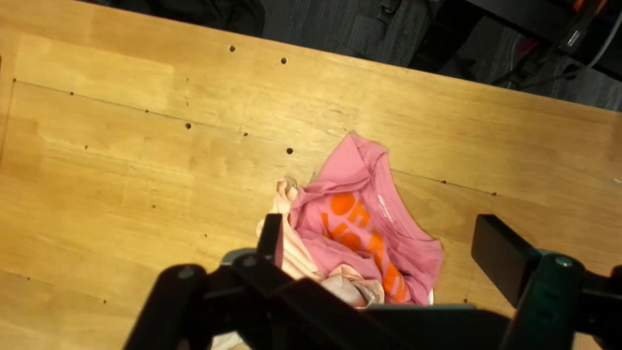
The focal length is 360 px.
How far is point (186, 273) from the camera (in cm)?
10.5
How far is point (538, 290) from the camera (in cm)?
9.4
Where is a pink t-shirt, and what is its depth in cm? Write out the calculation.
Pixel: (355, 226)
Edges: (314, 260), (406, 209)
Apparent size = sqrt((406 - 314)^2 + (260 - 209)^2) = 105 px
Real size ≈ 14.7 cm
Distance from the camera = focal length * real size / apparent size = 360 * 14.7 / 105 = 50.4 cm
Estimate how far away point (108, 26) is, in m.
0.555
